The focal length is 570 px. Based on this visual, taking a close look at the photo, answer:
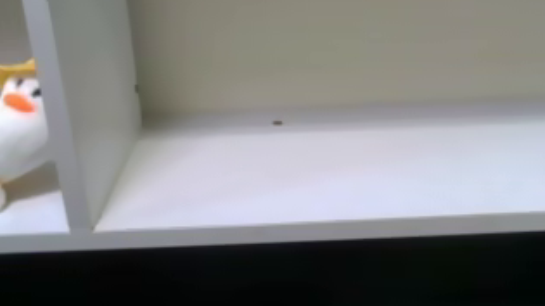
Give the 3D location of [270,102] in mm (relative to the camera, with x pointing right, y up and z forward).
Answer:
(-2, 40, 471)

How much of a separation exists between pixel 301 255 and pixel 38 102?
8.69 inches

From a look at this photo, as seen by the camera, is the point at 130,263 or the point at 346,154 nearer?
the point at 346,154

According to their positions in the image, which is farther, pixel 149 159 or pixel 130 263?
pixel 130 263

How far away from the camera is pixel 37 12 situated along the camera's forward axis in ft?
0.877

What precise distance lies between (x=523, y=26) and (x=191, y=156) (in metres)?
0.275

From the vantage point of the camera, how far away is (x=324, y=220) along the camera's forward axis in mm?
309

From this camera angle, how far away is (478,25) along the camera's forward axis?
1.484ft

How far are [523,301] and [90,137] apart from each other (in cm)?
29.7

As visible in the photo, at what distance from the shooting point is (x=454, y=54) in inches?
18.11

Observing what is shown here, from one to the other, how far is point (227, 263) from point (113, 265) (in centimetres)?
9.0

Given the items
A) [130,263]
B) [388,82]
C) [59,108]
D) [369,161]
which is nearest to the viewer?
[59,108]

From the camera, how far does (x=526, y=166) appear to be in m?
0.363

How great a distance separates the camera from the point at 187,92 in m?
0.464

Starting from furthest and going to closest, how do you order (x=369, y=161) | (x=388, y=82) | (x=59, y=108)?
(x=388, y=82)
(x=369, y=161)
(x=59, y=108)

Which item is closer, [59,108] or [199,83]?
[59,108]

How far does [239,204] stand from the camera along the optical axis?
0.328 metres

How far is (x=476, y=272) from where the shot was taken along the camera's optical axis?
1.335 ft

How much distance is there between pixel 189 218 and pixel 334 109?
0.640 feet

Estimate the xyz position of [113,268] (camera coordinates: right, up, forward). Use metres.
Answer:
(-0.123, -0.090, 0.427)

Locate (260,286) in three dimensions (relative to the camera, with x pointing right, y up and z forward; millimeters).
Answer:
(-9, -96, 399)

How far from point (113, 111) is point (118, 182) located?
1.82 inches

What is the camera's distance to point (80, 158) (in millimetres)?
296
